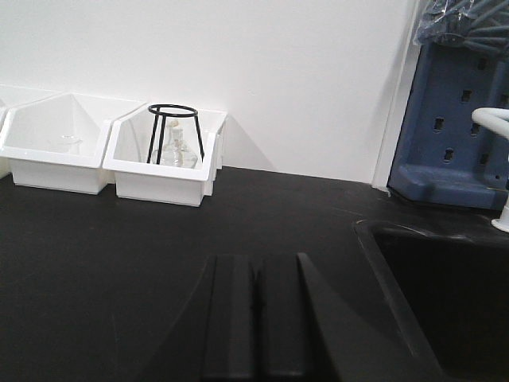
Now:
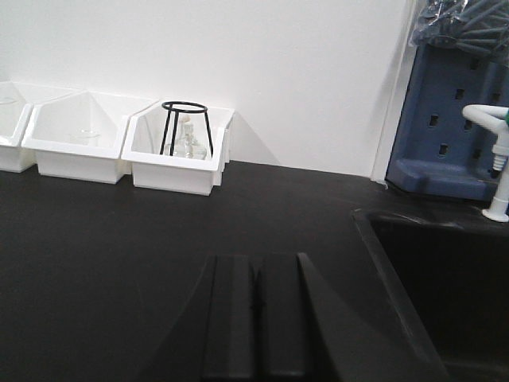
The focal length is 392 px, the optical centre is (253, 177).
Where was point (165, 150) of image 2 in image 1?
[152, 156]
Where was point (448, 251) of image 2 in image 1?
[457, 265]
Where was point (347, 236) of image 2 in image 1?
[349, 252]
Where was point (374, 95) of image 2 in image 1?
[375, 97]
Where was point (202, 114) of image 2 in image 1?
[192, 118]
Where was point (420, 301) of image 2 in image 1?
[426, 318]
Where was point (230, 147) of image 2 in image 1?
[222, 153]
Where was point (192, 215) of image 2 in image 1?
[180, 229]
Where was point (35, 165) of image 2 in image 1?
[10, 174]
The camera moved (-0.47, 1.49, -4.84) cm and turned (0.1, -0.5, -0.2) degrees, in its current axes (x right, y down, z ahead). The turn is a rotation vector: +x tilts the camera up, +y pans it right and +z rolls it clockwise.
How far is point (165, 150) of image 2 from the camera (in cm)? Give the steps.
Same point in image 1: (152, 156)
Lens distortion: small
Corrected for the turn = (152, 156) rotated by (-0.1, 0.5, 0.2) degrees = (156, 156)
Disparity in x = 156 − 165 = -9 px, too small to triangulate
Depth by eye ≈ 69.9 cm
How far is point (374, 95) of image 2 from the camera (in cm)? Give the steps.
Same point in image 1: (375, 97)
Lens distortion: small
Corrected for the turn = (375, 97) rotated by (-0.1, 0.5, 0.2) degrees = (379, 98)
Disparity in x = 379 − 374 = 5 px, too small to triangulate
Depth by eye ≈ 79.4 cm
